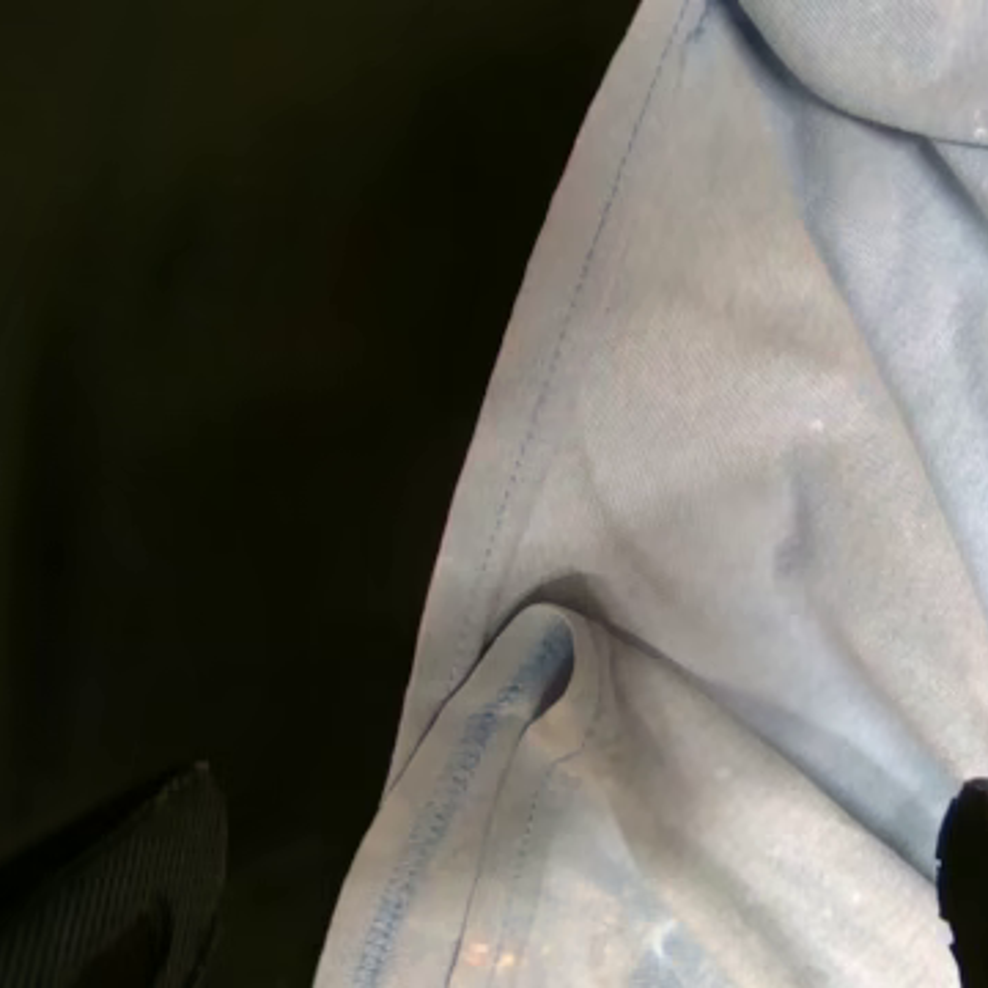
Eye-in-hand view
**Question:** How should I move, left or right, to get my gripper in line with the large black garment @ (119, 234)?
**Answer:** Left

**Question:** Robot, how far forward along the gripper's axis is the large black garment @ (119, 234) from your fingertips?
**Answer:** 0.104 m

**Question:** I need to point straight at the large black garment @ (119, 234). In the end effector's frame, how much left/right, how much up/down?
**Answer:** Left 0.089 m; up 0.042 m

